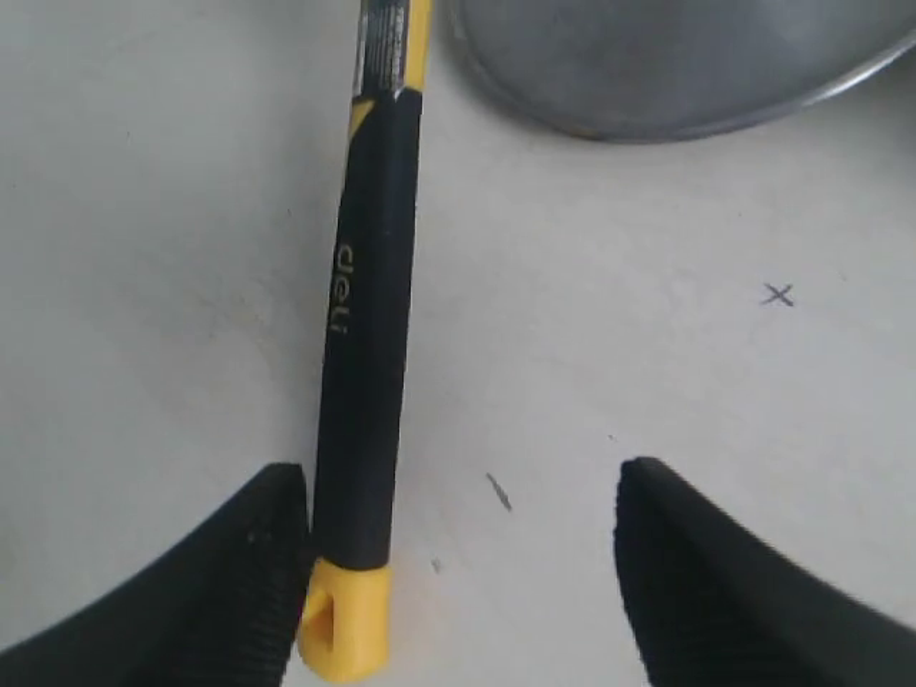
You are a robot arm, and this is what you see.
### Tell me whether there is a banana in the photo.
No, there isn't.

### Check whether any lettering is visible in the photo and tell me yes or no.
Yes, lettering that reads "deli" is visible.

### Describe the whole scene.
A black and yellow handle marked "deli" lies on a pale surface, running up out of the top of the view. Part of a rounded grey object is at the top right, and the surface has a small dark cross and a few short marks on it. Two dark, blurry gripper fingers reach in from the bottom corners.

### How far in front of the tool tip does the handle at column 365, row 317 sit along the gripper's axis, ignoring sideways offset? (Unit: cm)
~9.8 cm

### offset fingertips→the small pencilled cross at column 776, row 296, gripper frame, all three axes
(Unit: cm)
9.5 cm to the right, 0.5 cm up and 9.9 cm forward

